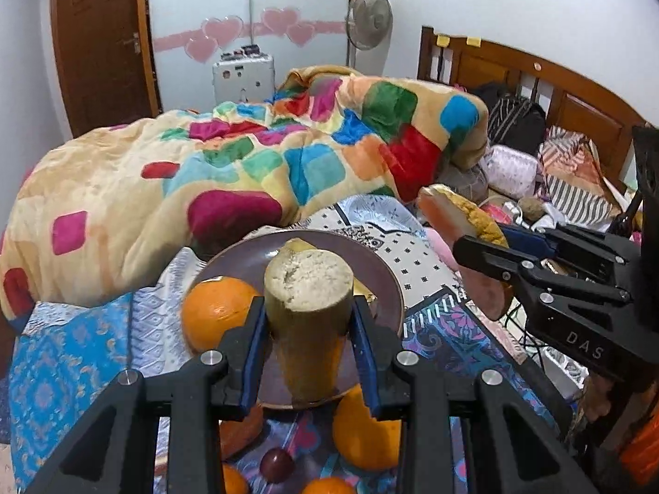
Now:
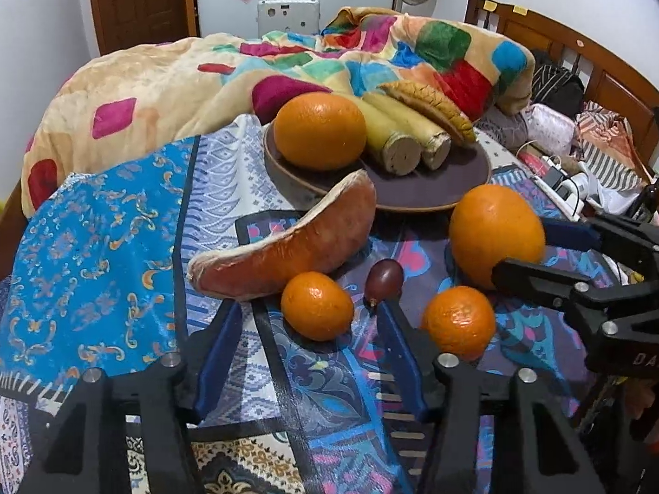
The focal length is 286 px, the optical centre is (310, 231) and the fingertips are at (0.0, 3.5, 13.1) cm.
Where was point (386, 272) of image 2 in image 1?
[274, 458]
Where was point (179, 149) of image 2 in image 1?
[118, 310]
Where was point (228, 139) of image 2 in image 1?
[156, 303]
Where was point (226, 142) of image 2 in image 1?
[155, 307]
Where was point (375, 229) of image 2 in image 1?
[274, 411]
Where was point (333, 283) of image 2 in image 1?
[231, 470]
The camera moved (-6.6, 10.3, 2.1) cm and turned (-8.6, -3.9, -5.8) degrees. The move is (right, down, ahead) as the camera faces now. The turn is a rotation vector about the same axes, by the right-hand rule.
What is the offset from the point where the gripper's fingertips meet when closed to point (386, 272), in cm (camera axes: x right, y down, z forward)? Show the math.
Same point in image 1: (274, 458)
Lens distortion: too large to triangulate
Depth by eye: about 14.0 cm
Right of the camera = (x - centre x) * depth / focal length = (386 - 310) * 14.0 / 286 = 3.7 cm
Down from the camera = (y - centre y) * depth / focal length = (272 - 231) * 14.0 / 286 = 2.0 cm
From the fingertips = (right, down, depth) - fingertips = (3.7, 2.0, 14.0) - (0.0, 3.5, 13.1) = (3.7, -1.5, 0.9) cm
Would closing now pinch that exact spot? maybe
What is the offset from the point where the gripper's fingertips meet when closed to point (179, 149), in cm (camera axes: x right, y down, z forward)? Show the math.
Same point in image 1: (118, 310)
Lens distortion: too large to triangulate
Depth by eye: about 24.2 cm
Right of the camera: about -12.4 cm
Down from the camera: about -7.8 cm
From the fingertips = (right, down, depth) - fingertips = (-12.4, -7.8, 24.2) - (0.0, 3.5, 13.1) = (-12.4, -11.3, 11.1) cm
Would closing now pinch that exact spot? no
